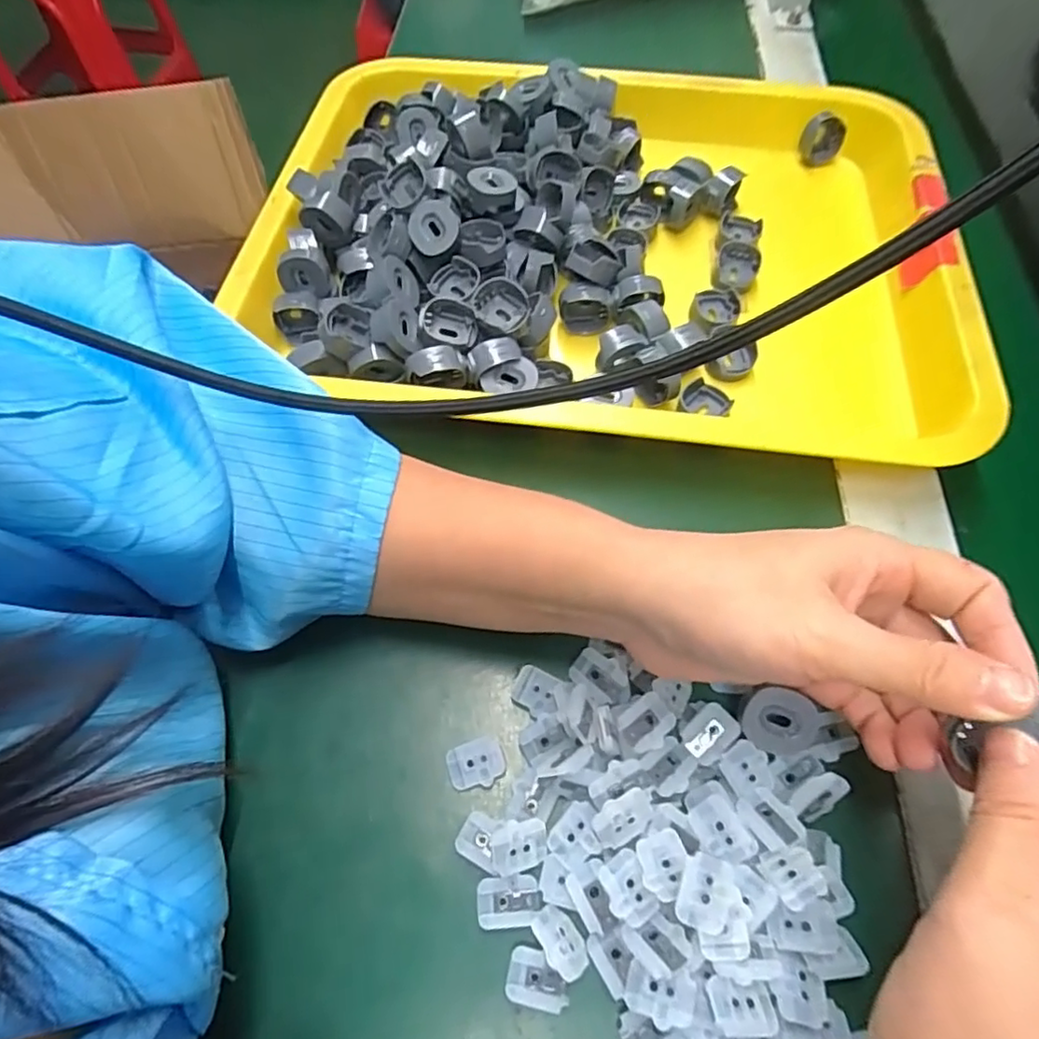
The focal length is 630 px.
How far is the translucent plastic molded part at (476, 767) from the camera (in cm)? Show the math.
Endpoints: (448, 773), (504, 756)
Real size ~ 2.3 cm
Apparent size = sqrt((504 - 448)**2 + (773 - 756)**2) = 59 px
Depth = focal length * real size / apparent size = 630 * 2.3 / 59 = 24.6 cm
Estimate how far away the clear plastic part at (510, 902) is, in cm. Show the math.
Endpoints: (476, 902), (544, 902)
Real size ~ 2.3 cm
Apparent size = 544 - 476 = 68 px
Depth = focal length * real size / apparent size = 630 * 2.3 / 68 = 21.3 cm
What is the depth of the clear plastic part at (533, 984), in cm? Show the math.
Endpoints: (537, 949), (537, 1011)
Real size ~ 2.1 cm
Apparent size = 1011 - 949 = 62 px
Depth = focal length * real size / apparent size = 630 * 2.1 / 62 = 21.3 cm
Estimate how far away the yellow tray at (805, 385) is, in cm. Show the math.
Endpoints: (221, 285), (1001, 365)
Real size ~ 45.0 cm
Apparent size = sqrt((1001 - 221)**2 + (365 - 285)**2) = 784 px
Depth = focal length * real size / apparent size = 630 * 45.0 / 784 = 36.2 cm
